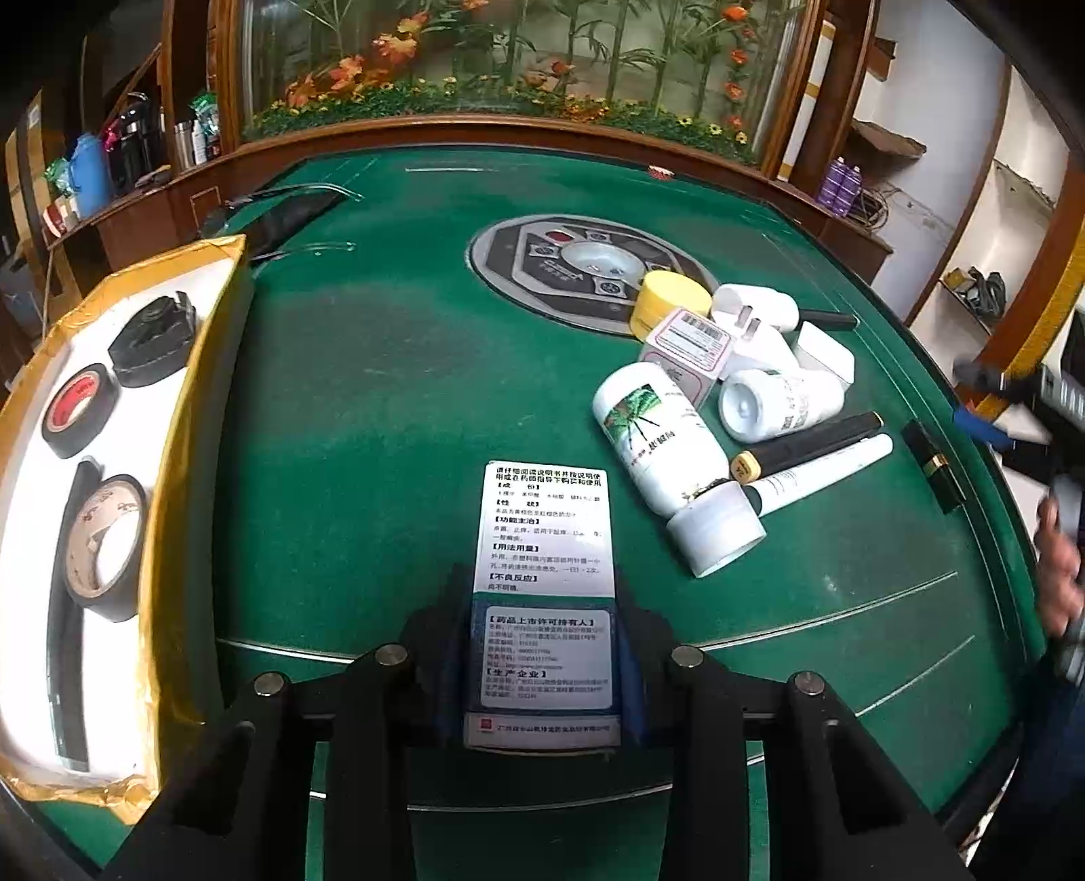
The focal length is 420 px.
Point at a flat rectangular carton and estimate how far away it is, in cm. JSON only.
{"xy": [544, 602], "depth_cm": 9.0}
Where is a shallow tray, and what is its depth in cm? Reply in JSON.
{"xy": [193, 406], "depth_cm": 10.9}
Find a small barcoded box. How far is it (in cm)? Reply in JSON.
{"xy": [689, 353], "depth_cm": 16.4}
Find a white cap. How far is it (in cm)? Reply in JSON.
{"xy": [717, 535], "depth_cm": 12.4}
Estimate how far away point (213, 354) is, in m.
0.133
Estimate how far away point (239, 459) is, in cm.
14.4
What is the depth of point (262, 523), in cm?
13.0
